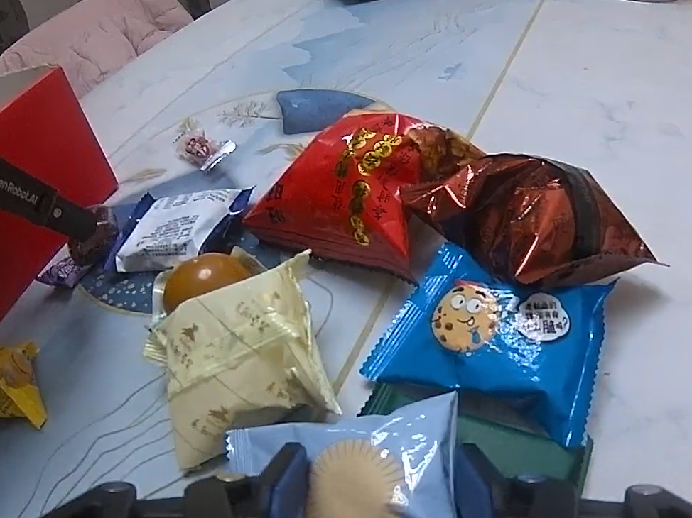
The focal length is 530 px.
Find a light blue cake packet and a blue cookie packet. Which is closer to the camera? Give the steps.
Light blue cake packet: at (364, 487), depth ~ 13.3 cm
Blue cookie packet: at (500, 337), depth ~ 18.2 cm
Compare the depths: 13.3 < 18.2
Closer to the camera: light blue cake packet
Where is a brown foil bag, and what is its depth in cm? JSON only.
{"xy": [527, 218], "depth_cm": 18.7}
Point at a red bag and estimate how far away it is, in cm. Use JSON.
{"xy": [350, 196], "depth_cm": 21.5}
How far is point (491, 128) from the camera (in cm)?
32.3
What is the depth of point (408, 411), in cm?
14.5
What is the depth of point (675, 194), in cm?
26.2
